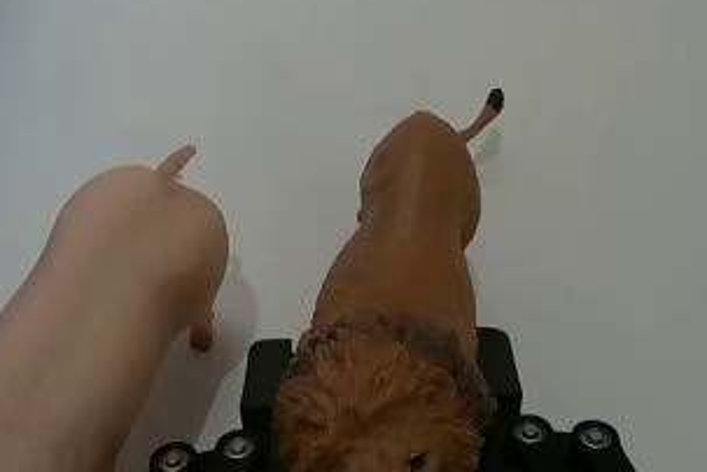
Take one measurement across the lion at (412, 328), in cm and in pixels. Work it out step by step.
Actual size ≈ 2.7 cm
Endpoints: (308, 326), (474, 330)
Size in the image = √((474 − 308)² + (330 − 326)²) = 166 px
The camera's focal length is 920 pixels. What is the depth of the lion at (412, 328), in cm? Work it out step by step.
Distance = focal length × actual size ÷ size in the image = 920 × 2.7 ÷ 166 = 15.0 cm
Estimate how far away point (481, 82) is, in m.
0.25
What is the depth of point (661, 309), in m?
0.22
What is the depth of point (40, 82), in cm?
23.0
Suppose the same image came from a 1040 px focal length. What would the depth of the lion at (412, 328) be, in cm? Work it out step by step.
Distance = focal length × actual size ÷ size in the image = 1040 × 2.7 ÷ 166 = 16.9 cm
